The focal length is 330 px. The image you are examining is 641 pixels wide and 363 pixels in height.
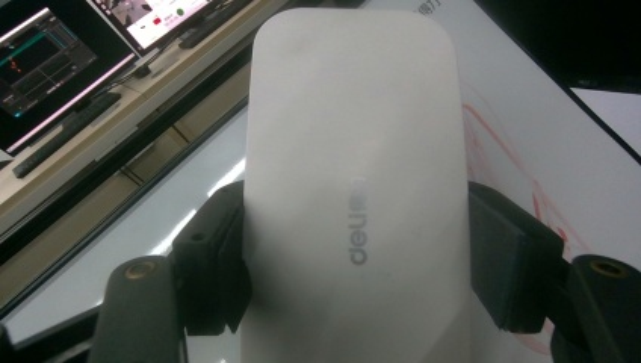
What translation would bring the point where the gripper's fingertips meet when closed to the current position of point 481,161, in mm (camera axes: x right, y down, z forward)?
(57, -16, 21)

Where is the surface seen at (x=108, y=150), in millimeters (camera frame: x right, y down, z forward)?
(-708, -104, 1084)

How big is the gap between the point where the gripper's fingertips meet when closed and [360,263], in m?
0.03

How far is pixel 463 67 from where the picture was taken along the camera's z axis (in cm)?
13.8

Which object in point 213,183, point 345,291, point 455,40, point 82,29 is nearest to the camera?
point 345,291

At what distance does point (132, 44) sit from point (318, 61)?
1.54 m

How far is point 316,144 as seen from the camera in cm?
8.7

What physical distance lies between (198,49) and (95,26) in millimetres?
419

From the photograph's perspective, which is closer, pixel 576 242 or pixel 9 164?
pixel 576 242

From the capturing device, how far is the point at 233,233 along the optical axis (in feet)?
0.25

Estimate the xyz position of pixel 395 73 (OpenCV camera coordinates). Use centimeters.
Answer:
(2.1, -3.0, 9.1)

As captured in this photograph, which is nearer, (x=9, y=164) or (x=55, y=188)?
(x=55, y=188)

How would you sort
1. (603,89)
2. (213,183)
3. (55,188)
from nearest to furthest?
(213,183) → (603,89) → (55,188)

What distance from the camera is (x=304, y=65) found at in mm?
92

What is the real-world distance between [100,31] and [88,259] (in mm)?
1515

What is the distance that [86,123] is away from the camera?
48.02 inches

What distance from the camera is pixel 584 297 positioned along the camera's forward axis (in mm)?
56

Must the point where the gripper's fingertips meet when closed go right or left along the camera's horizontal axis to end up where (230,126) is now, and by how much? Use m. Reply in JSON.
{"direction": "left", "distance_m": 0.043}

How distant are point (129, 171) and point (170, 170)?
1170mm

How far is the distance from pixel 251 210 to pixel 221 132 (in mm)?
49

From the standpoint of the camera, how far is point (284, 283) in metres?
0.08

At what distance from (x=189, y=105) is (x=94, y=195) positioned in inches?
17.00

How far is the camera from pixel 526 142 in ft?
0.45

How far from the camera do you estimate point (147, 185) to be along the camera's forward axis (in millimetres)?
115

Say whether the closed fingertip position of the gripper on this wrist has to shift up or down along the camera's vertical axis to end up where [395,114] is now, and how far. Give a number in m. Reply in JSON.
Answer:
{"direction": "up", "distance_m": 0.026}

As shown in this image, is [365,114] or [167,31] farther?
[167,31]

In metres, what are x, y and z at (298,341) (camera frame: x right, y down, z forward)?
(-0.006, 0.040, 0.083)
